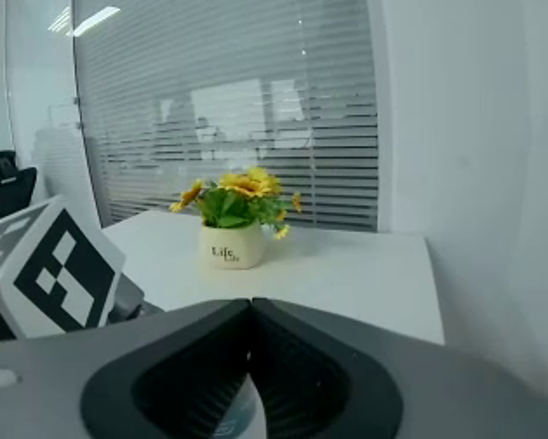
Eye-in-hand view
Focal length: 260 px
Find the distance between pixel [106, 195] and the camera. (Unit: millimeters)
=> 928 millimeters
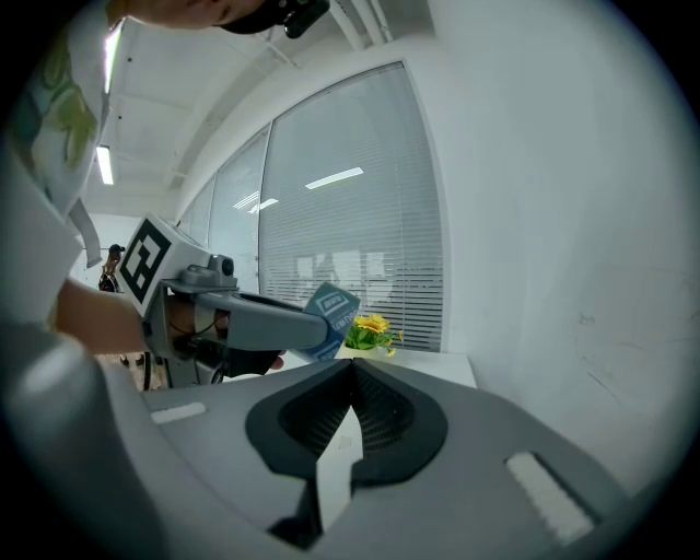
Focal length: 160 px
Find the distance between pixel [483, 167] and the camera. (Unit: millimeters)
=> 448 millimeters
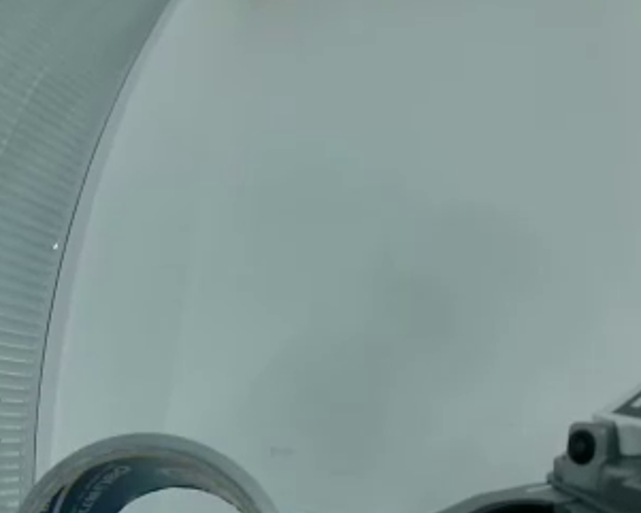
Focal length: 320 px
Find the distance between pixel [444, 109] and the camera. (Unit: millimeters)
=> 667 millimeters
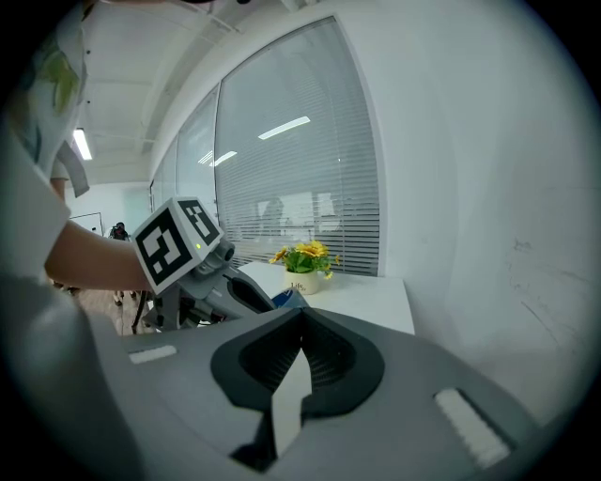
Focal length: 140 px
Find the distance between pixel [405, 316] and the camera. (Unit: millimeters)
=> 290 millimeters
